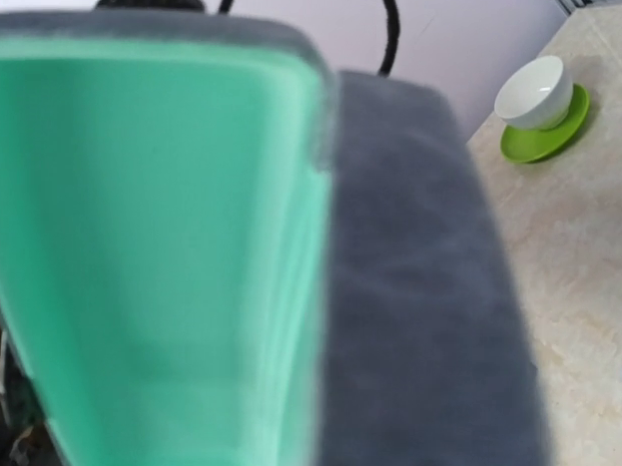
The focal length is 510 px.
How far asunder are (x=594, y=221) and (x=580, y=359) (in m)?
0.169

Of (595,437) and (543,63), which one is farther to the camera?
(543,63)

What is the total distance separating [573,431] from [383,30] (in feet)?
2.199

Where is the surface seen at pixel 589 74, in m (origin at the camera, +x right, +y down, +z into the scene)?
(0.412, -0.235, 0.680)

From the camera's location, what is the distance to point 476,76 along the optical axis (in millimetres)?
871

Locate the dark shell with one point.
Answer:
(422, 292)

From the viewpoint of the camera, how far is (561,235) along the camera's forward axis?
0.553 m

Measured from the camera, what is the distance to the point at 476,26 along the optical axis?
0.844 meters

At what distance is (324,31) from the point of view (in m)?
0.800

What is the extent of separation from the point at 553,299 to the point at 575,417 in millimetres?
140

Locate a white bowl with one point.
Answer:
(537,90)

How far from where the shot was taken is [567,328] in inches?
18.61

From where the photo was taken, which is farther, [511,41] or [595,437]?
[511,41]

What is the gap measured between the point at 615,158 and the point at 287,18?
529 millimetres

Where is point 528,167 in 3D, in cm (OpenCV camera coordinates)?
(30.5, -9.2, 67.9)

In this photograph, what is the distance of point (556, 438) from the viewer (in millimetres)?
409

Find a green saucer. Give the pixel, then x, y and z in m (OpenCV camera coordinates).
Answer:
(548, 141), at (0.331, -0.128, 0.667)

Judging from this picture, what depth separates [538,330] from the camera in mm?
502

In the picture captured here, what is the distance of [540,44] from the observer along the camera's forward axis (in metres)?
0.875

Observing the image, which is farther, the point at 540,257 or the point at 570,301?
the point at 540,257
